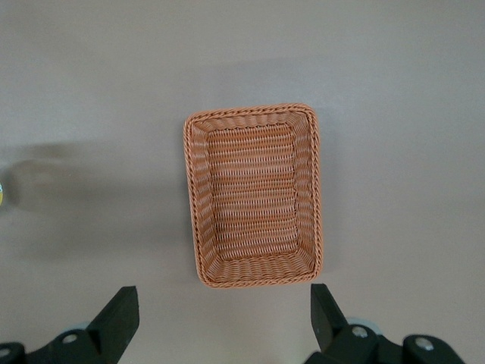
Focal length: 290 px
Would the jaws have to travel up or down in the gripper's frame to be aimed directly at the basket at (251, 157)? up
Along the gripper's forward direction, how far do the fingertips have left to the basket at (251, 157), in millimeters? 435
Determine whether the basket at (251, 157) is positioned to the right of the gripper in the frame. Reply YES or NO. YES
